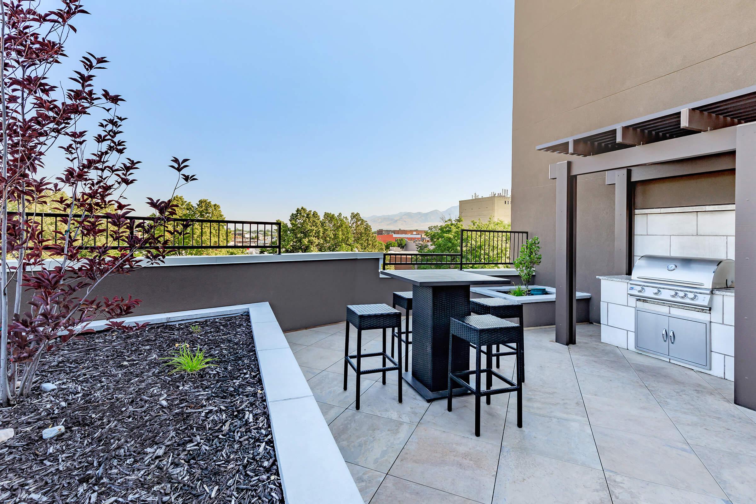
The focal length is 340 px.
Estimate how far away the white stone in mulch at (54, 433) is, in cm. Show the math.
Endpoints: (41, 435), (65, 429)
Physical span ≈ 10.0 cm
Apparent span = sqrt((65 - 41)^2 + (435 - 429)^2) = 25 px
Depth = focal length * physical span / apparent span = 340 * 10.0 / 25 = 136.0 cm
